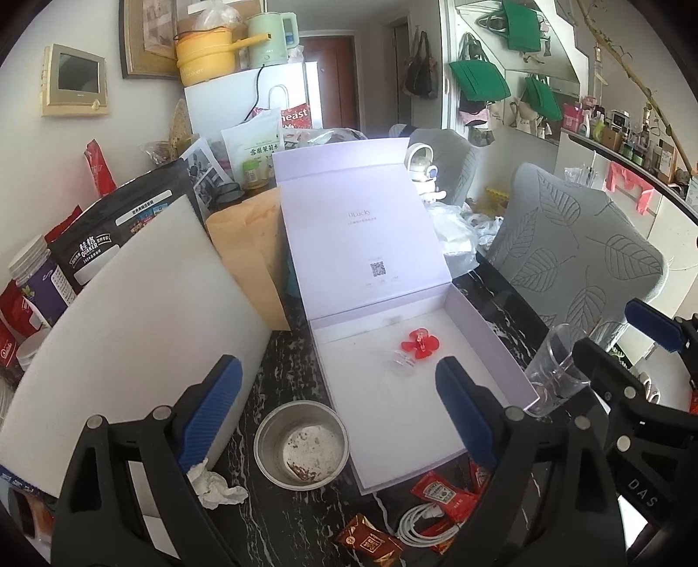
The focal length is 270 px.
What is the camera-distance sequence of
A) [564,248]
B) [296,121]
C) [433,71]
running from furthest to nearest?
1. [433,71]
2. [296,121]
3. [564,248]

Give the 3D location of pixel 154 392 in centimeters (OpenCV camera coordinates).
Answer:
(-17.4, 10.5, 19.0)

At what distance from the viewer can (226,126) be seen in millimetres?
822

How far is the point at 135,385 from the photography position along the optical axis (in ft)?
0.561

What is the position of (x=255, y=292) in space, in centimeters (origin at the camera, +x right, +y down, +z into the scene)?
(-11.8, 1.6, 36.2)

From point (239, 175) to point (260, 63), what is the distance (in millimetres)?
572

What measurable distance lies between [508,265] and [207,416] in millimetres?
670

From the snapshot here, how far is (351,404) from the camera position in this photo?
1.026ft

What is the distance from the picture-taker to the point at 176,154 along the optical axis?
491mm

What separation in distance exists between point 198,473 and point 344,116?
4.268 metres

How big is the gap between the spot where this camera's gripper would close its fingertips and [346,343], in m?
0.260

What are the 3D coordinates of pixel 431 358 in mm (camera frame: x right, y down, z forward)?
(130, 110, 352)

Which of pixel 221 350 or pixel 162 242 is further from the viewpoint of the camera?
pixel 221 350

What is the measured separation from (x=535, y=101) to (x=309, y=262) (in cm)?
252.8

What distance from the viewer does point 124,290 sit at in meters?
0.175

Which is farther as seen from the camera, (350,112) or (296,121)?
(350,112)

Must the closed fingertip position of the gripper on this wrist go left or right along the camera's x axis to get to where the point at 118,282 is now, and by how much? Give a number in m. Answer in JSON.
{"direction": "left", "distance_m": 0.185}

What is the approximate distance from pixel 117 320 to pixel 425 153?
642mm

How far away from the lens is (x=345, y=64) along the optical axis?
9.695ft

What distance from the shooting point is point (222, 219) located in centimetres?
29.8

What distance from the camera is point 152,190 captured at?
0.878ft

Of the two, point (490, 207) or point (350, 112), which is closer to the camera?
point (490, 207)

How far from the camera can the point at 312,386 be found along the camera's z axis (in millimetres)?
338

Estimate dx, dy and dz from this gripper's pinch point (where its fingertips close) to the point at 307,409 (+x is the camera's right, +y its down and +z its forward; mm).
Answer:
(-35, 106, 137)

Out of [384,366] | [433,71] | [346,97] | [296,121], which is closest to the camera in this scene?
[384,366]

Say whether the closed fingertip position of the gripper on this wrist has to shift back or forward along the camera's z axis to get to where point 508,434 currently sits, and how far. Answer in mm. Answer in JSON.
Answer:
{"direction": "back", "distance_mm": 71}

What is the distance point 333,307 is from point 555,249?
505 mm
